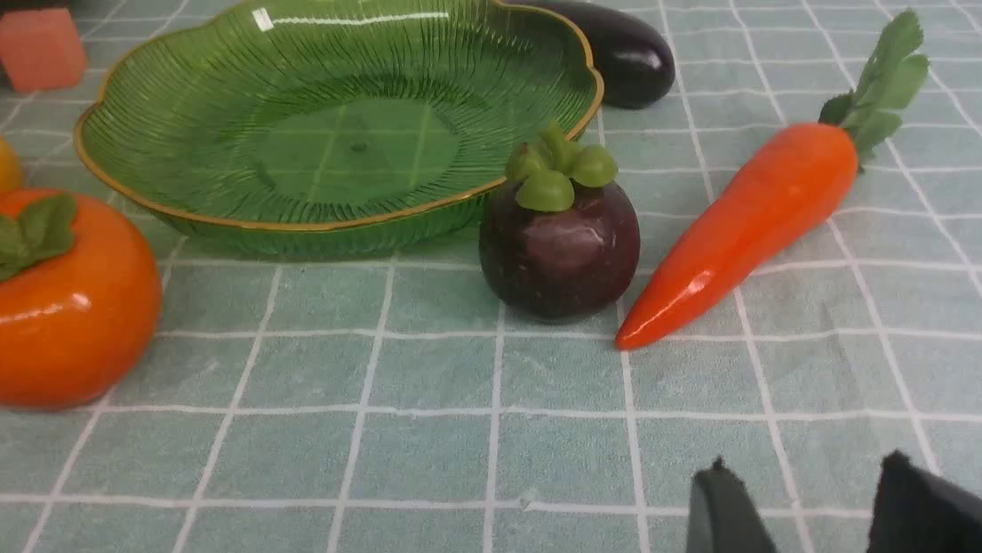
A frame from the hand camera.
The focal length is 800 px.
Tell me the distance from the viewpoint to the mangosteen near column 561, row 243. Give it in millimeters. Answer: 288 mm
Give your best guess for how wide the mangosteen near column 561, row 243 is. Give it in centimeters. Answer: 6.1 cm
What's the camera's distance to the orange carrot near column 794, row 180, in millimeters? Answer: 328 mm
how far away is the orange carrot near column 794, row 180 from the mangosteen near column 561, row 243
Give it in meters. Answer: 0.109 m
